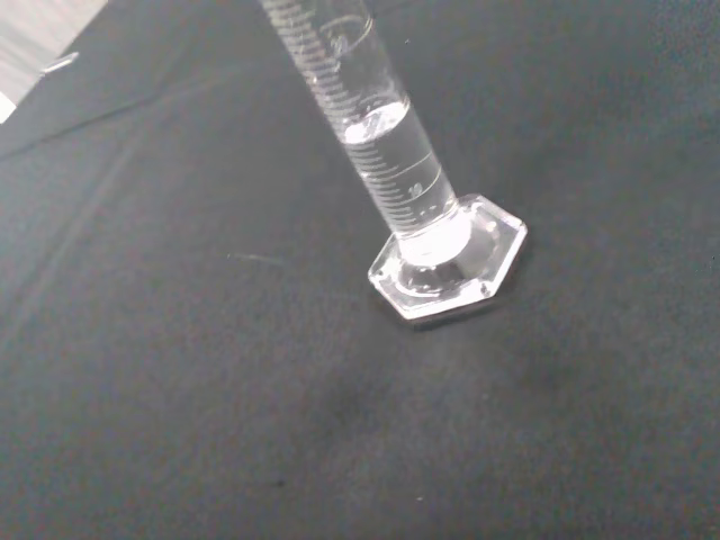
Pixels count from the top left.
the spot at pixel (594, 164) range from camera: 27 cm
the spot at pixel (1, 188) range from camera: 54 cm
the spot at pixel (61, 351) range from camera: 34 cm
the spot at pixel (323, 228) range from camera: 32 cm
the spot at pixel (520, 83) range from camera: 33 cm
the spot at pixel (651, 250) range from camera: 23 cm
